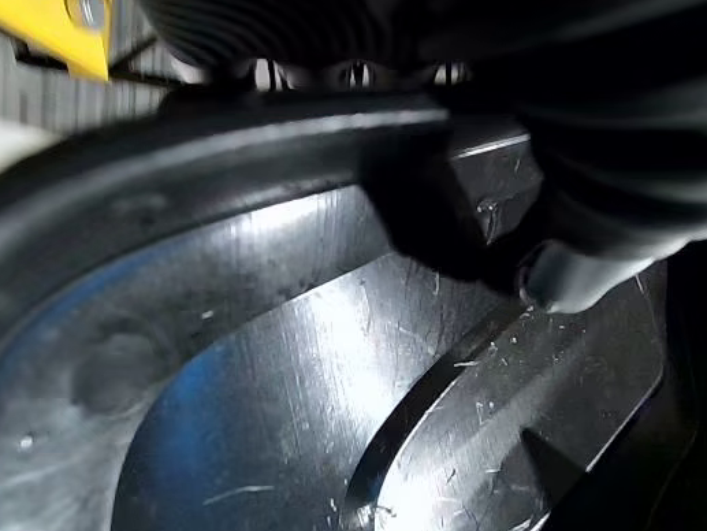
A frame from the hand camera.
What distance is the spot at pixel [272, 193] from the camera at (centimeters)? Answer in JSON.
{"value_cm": 6.4}
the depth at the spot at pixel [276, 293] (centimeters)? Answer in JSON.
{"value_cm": 7.2}
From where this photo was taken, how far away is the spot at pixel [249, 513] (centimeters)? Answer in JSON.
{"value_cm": 7.7}
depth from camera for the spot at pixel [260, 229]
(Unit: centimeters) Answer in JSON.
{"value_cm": 6.6}
